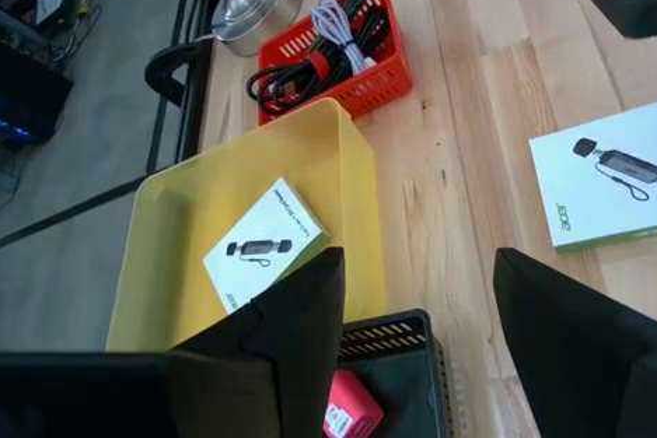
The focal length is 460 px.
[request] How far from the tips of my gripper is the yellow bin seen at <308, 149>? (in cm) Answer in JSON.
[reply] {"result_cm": 34.7}
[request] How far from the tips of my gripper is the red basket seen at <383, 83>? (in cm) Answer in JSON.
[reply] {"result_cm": 31.5}
